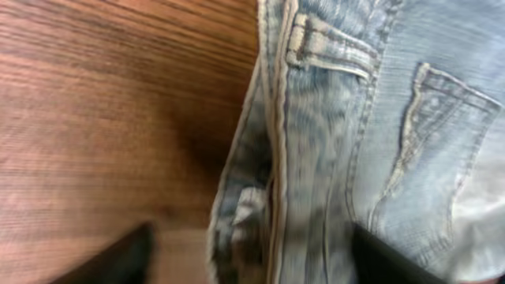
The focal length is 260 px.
fingertip plane to the pale blue denim garment seen at (381, 72) ... 71mm
side shift to align with the pale blue denim garment seen at (381, 72) ... 71mm right
